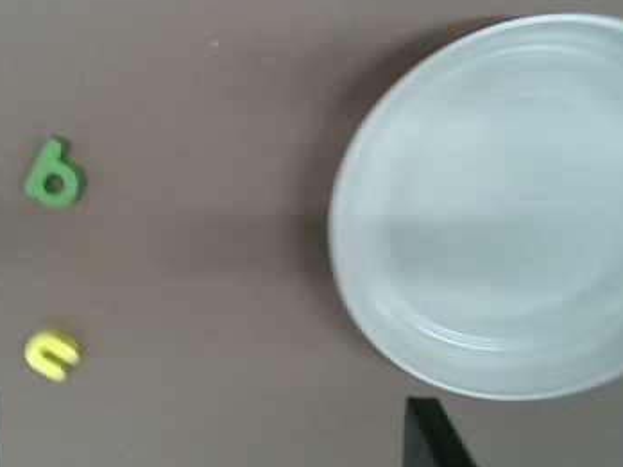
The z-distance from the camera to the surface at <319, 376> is 39.5 cm.
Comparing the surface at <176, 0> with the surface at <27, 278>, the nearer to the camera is the surface at <176, 0>.
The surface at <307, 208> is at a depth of 35.5 cm.
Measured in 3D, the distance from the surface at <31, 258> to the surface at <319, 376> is 16.8 cm.
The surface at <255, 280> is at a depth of 36.8 cm.
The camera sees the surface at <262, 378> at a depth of 39.3 cm.
